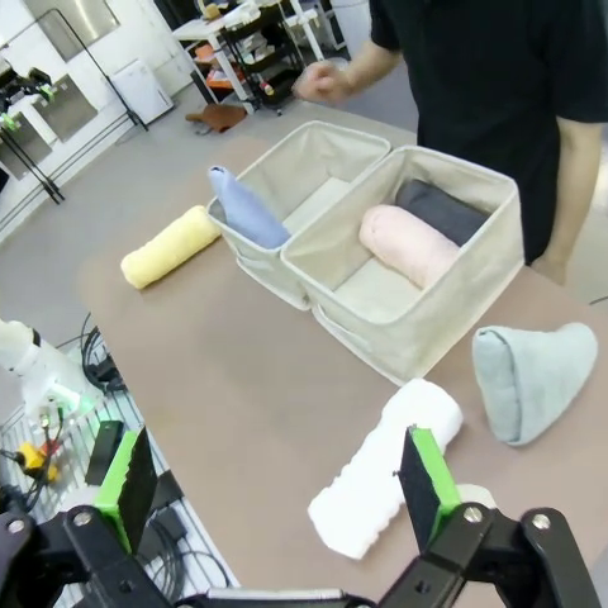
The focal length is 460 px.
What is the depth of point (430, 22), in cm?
56.3
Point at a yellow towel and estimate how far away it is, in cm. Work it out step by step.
Pixel: (193, 231)
Edges: (158, 235), (180, 264)
Size in pixels = sqrt((180 - 158)^2 + (264 - 235)^2) = 36 px
True size: about 7.7 cm
Depth = focal length * true size / size in pixels = 460 * 7.7 / 36 = 98.4 cm
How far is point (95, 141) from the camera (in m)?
3.890
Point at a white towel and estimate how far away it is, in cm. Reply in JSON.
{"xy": [352, 509], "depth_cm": 45.5}
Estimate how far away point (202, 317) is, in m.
0.835
